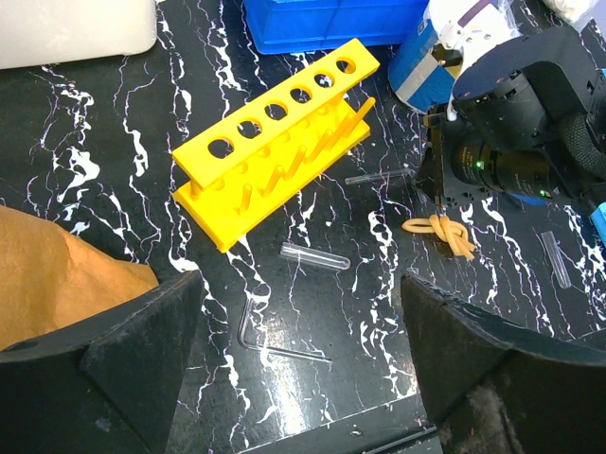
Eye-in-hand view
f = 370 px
Tell me the distance from the camera to pixel x=338, y=65. In cm, please. Return JSON.
Answer: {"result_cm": 49}
Which is closer to where the photo was taken from, pixel x=193, y=257 or pixel x=326, y=175? Return JSON.
Answer: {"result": "pixel x=193, y=257"}
Would you say pixel x=364, y=320 lies more than 100 cm from where the camera is? Return JSON.
Answer: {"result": false}
